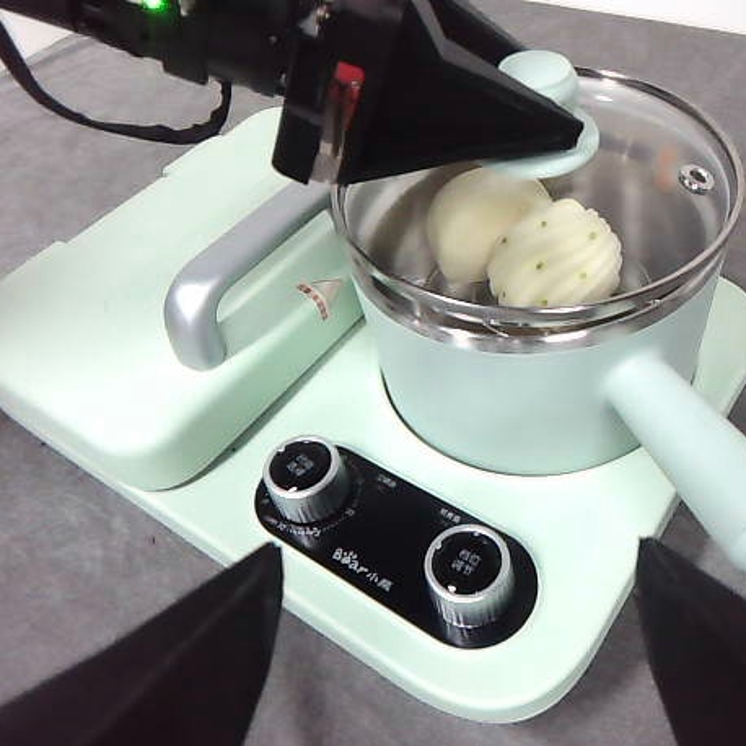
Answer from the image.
Estimate the left/right move needed to align the gripper with the lid seen at (663, 162). (Unit: millimeters) Count left as positive.
Answer:
-89
From the tips of the fingers, how far forward along the approach axis is the lid seen at (663, 162) in millimeters?
Answer:
229
I'm the arm. In my wrist camera, how far is the lid seen at (663, 162) above or below where I'm pointing in millimeters? Positive means down.
Answer:
-48
